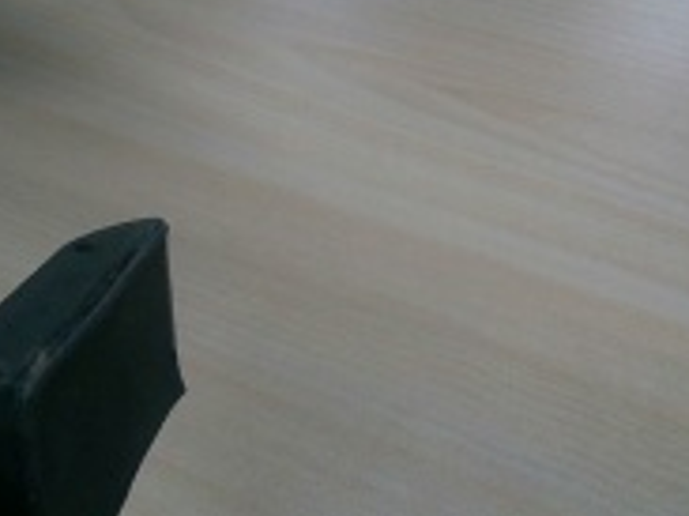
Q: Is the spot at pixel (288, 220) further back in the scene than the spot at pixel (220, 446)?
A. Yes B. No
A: A. Yes
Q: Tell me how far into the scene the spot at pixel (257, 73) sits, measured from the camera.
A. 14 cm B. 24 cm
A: B. 24 cm
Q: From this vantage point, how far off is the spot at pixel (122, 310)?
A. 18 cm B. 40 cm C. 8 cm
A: C. 8 cm
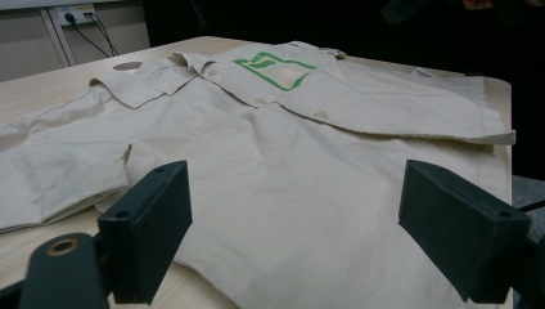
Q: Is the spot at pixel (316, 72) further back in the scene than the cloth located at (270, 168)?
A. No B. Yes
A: B. Yes
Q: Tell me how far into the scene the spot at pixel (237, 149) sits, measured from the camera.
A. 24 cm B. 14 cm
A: A. 24 cm
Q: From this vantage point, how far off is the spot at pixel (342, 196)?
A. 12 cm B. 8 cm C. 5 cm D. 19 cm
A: D. 19 cm
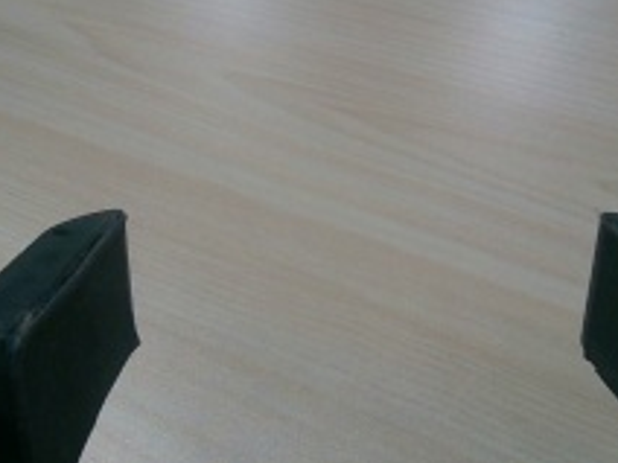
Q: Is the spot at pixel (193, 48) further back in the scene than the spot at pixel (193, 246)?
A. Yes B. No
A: A. Yes
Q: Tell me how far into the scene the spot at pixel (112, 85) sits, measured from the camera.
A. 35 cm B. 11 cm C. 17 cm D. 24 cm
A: D. 24 cm
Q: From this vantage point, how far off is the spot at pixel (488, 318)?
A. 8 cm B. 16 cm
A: B. 16 cm
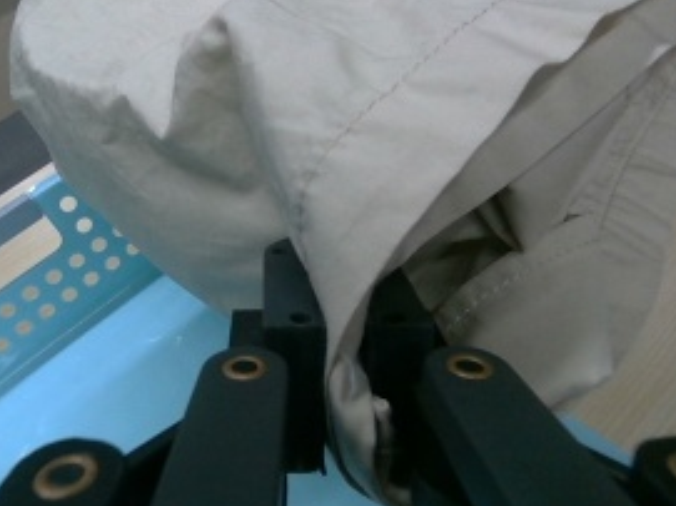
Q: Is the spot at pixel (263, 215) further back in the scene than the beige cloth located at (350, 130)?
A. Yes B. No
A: A. Yes
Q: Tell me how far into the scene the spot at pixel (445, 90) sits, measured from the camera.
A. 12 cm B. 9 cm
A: B. 9 cm
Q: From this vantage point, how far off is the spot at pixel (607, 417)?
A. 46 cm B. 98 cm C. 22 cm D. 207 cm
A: C. 22 cm
